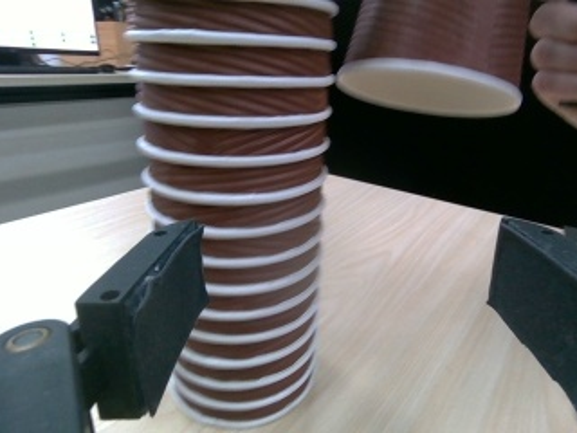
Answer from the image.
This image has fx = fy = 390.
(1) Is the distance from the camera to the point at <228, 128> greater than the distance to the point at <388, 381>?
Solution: nope
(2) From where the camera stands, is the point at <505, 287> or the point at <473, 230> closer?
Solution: the point at <505, 287>
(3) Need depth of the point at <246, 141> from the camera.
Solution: roughly 0.152 m
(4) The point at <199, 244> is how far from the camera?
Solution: roughly 0.100 m
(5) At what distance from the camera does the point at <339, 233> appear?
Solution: roughly 0.427 m
